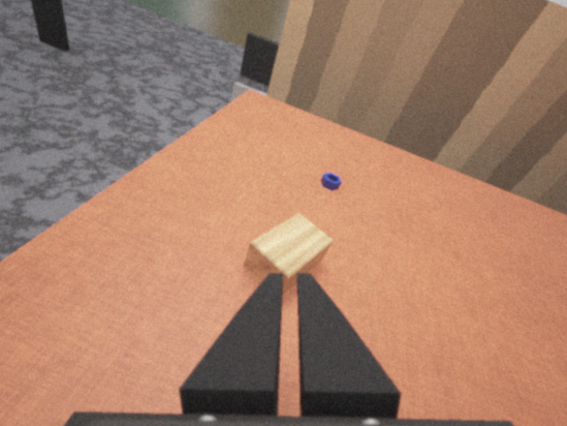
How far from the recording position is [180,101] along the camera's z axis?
2384 millimetres

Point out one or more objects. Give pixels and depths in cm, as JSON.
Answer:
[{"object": "nut", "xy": [328, 183], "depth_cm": 31.1}, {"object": "block", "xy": [287, 250], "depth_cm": 19.3}]

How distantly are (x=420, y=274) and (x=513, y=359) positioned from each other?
84mm

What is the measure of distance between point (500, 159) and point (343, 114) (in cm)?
34.8

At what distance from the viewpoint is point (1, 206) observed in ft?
3.955

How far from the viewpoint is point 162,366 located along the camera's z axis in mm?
147

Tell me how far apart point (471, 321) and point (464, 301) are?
19 mm

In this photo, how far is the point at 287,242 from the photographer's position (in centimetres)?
19.8

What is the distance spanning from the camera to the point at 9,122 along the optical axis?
1.602 meters

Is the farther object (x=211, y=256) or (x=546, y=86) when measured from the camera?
(x=546, y=86)

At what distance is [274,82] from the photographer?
637mm

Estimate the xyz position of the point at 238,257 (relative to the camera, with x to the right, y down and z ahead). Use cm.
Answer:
(-3.3, 3.3, 21.1)

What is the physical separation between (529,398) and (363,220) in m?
0.174

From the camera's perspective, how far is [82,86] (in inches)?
83.35

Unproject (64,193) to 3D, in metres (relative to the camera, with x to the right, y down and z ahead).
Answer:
(-1.021, -0.089, 1.345)

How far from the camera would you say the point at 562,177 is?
0.601m

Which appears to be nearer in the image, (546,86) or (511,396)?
(511,396)
